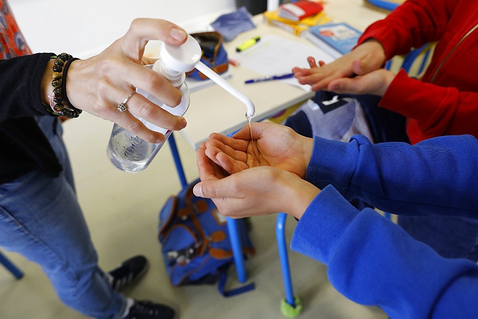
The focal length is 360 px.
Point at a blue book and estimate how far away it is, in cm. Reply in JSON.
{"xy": [334, 37], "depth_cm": 96.3}
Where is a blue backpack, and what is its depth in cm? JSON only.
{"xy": [198, 241], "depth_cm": 95.6}
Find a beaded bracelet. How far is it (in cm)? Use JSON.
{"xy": [58, 90], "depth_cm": 43.4}
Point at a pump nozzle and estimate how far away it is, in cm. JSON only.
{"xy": [192, 61], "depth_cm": 37.7}
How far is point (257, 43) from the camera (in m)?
1.013
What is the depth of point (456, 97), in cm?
58.6
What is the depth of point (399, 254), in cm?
35.6
